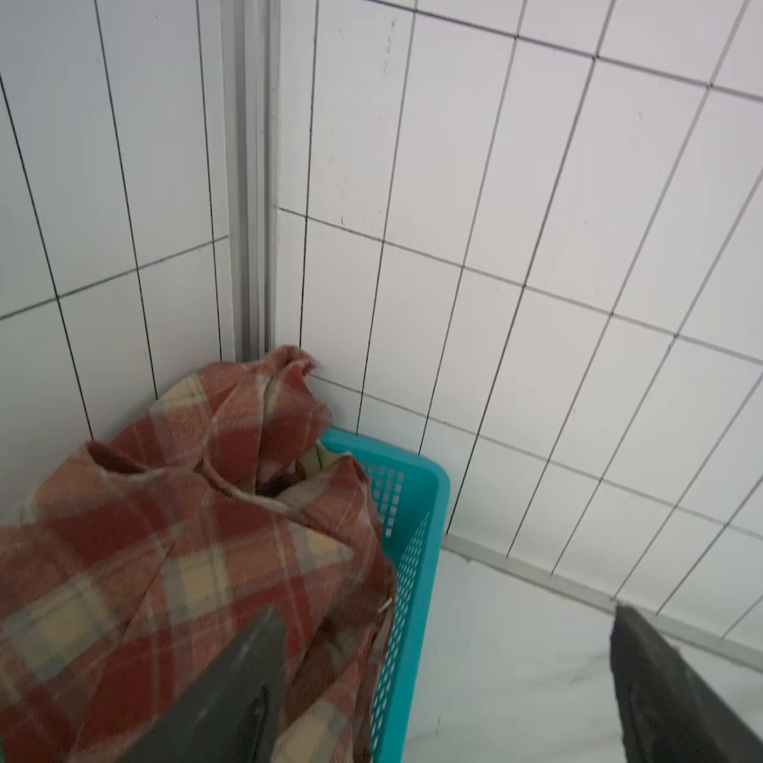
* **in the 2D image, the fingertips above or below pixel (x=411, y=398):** below
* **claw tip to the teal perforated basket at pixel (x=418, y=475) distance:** 34.1 centimetres
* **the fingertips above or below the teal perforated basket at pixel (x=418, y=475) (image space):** below
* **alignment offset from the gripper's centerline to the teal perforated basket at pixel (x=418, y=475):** 1.0 centimetres left, then 18.7 centimetres down
